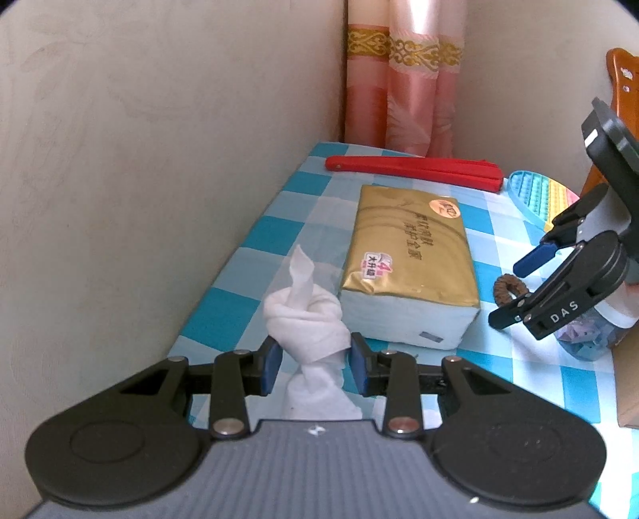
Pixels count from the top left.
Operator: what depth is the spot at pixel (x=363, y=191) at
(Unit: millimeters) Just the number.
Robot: 263
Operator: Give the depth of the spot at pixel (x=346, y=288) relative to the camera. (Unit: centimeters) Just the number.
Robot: 18.7
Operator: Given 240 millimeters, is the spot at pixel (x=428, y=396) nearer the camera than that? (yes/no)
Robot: yes
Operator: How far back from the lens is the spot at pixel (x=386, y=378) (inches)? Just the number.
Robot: 3.6
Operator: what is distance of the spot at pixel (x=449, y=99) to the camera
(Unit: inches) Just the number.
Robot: 20.2
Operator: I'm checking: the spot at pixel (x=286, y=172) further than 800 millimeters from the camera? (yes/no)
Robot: no
